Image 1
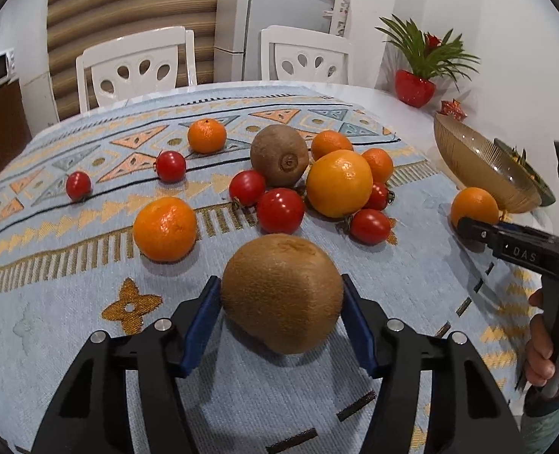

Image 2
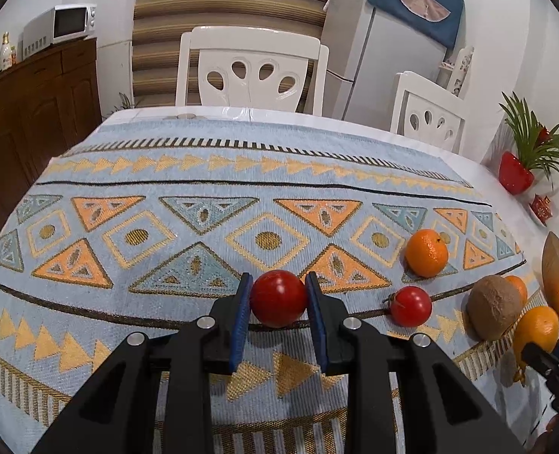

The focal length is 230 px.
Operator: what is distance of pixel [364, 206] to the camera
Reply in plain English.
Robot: 21.9 cm, roughly.
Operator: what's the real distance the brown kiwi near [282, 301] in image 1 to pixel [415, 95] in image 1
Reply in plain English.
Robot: Somewhere around 82.5 cm.
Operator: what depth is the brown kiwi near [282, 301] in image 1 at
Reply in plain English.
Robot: It's 8.9 cm away.
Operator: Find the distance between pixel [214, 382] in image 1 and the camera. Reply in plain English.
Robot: It's roughly 9.7 cm from the lens.
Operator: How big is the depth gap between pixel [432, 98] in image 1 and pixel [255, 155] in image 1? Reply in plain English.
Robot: Around 47.8 cm deeper.
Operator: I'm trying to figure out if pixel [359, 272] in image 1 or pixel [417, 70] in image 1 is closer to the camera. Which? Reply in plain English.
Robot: Pixel [359, 272] in image 1, it seems.
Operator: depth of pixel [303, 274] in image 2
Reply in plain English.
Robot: Maybe 16.0 cm.
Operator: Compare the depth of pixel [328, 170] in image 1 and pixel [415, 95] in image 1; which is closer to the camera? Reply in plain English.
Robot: Pixel [328, 170] in image 1 is closer.
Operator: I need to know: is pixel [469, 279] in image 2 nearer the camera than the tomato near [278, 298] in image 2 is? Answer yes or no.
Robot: no
